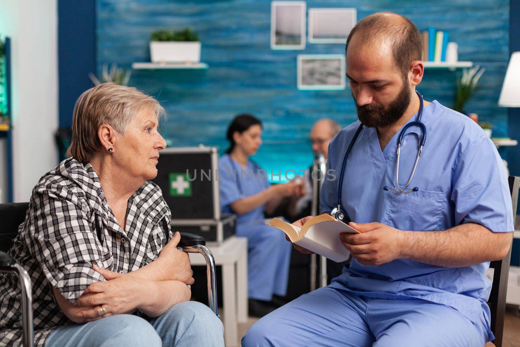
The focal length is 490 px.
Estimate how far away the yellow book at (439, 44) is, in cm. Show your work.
Endpoints: (439, 31), (437, 62)
Actual size ≈ 23.1 cm
Size in pixels = √((439 - 437)² + (62 - 31)²) = 31 px
Distance from the camera = focal length × actual size / size in pixels = 490 × 23.1 / 31 = 365.1 cm
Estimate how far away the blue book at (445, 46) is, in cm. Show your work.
Endpoints: (446, 31), (443, 61)
Actual size ≈ 22.6 cm
Size in pixels = √((446 - 443)² + (61 - 31)²) = 30 px
Distance from the camera = focal length × actual size / size in pixels = 490 × 22.6 / 30 = 369.1 cm
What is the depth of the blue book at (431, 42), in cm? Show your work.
Endpoints: (431, 27), (432, 61)
Actual size ≈ 25.3 cm
Size in pixels = √((432 - 431)² + (61 - 27)²) = 34 px
Distance from the camera = focal length × actual size / size in pixels = 490 × 25.3 / 34 = 364.6 cm
